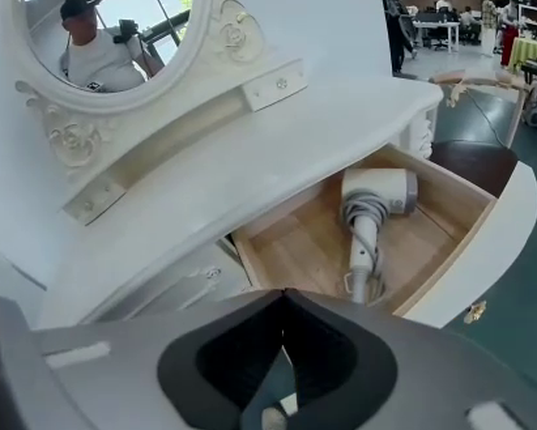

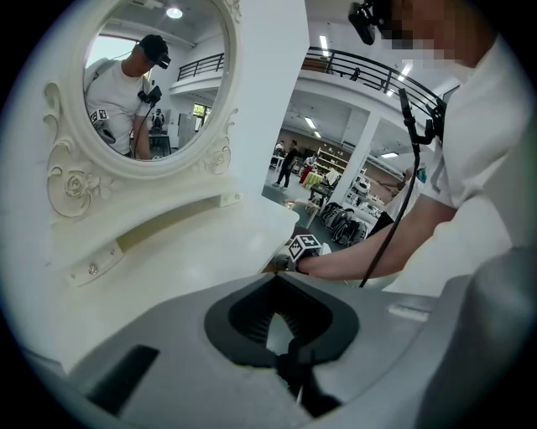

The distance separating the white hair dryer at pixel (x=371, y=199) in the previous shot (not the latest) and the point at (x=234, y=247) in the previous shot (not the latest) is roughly 0.228 metres.
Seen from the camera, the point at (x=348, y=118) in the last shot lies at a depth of 2.732 metres.
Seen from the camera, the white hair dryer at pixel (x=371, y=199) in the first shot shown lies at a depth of 0.263 metres.
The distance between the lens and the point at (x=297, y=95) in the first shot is 0.455 metres.
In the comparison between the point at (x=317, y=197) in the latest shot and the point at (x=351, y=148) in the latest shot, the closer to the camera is the point at (x=317, y=197) in the latest shot.
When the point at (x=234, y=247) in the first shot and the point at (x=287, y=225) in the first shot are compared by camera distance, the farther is the point at (x=287, y=225) in the first shot.
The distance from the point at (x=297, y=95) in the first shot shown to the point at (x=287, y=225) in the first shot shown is 0.339 metres.
